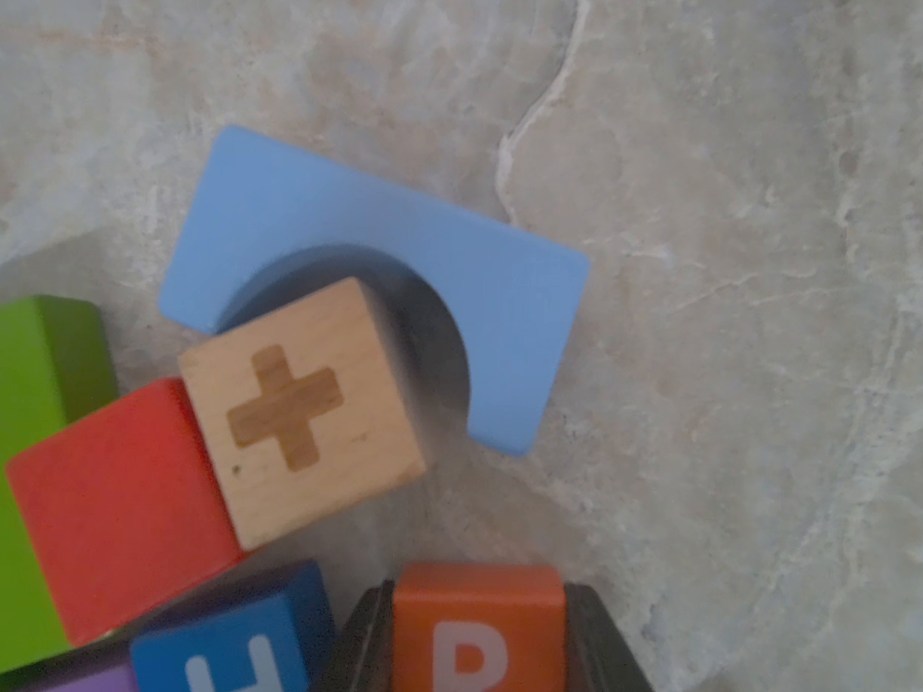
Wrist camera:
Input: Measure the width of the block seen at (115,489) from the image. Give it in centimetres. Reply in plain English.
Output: 3.0cm
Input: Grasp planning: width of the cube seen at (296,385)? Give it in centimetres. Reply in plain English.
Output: 3.1cm, roughly.
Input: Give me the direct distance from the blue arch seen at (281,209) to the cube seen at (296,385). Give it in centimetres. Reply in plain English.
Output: Estimated: 2.5cm.
